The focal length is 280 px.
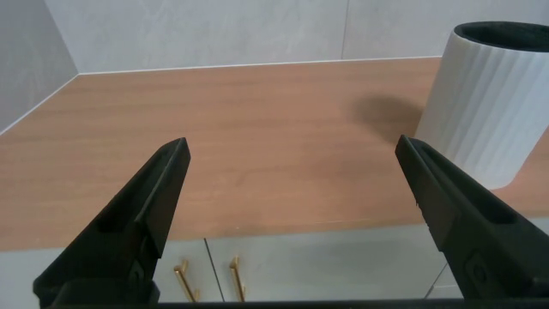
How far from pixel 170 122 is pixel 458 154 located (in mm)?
512

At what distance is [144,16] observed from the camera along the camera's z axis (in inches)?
28.61

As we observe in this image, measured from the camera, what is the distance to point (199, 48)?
31.13 inches

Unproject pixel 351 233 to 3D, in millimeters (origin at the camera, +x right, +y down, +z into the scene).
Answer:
(102, 100, 371)

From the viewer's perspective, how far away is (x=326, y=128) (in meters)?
0.548

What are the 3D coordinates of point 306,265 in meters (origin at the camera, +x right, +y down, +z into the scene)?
(0.051, 0.170, 0.439)

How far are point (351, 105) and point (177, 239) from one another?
455mm

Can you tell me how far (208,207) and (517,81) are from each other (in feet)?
1.333

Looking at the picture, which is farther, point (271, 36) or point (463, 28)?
point (271, 36)

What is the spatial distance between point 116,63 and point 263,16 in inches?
17.28

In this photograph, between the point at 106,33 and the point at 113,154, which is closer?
the point at 113,154

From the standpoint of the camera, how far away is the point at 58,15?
2.319 feet

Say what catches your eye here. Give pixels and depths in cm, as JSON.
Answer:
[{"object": "holder", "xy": [489, 103], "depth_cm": 34.2}]

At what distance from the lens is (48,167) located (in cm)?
46.6

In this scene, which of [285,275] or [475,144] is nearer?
[475,144]

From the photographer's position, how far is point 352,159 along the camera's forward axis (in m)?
0.467

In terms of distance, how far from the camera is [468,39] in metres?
0.341

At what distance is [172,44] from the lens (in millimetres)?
776
